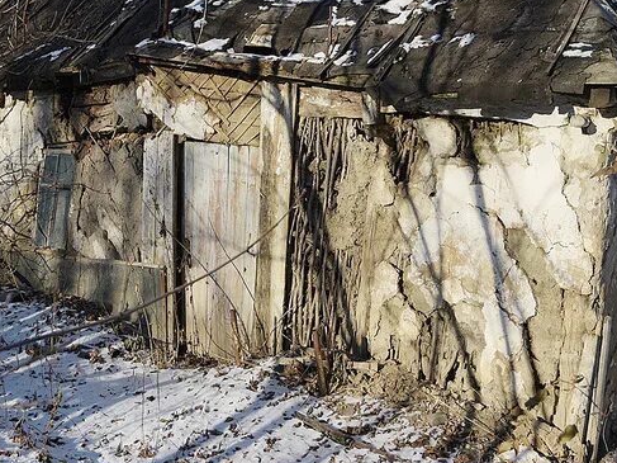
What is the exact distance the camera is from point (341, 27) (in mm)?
6638

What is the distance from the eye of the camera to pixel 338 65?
20.3 feet

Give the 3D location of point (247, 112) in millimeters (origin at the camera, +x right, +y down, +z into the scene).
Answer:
(-523, -1026, 6916)

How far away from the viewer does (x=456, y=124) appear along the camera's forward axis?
583cm

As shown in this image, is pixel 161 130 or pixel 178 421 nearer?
pixel 178 421

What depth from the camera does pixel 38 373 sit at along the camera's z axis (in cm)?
687

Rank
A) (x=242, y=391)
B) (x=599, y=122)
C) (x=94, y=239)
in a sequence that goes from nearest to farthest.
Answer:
1. (x=599, y=122)
2. (x=242, y=391)
3. (x=94, y=239)

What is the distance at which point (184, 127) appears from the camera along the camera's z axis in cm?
719

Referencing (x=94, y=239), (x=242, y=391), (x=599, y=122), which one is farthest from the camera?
(x=94, y=239)

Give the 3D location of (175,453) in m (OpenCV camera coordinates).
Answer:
(-0.89, 1.48, 5.53)

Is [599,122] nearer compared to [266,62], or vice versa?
[599,122]

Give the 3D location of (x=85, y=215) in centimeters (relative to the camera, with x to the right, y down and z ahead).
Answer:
(-227, -17, 823)

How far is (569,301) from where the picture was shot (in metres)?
5.46

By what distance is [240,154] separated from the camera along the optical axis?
22.7 feet

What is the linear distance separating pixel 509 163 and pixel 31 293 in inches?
211

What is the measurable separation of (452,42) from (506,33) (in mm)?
388

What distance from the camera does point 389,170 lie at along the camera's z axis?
20.1ft

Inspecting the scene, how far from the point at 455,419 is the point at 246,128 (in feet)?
9.57

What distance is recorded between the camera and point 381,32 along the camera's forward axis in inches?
252

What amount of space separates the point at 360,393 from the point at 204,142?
8.25ft

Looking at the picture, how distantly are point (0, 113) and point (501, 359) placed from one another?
6354 mm

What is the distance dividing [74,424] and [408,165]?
122 inches

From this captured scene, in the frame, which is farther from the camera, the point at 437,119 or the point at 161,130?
the point at 161,130
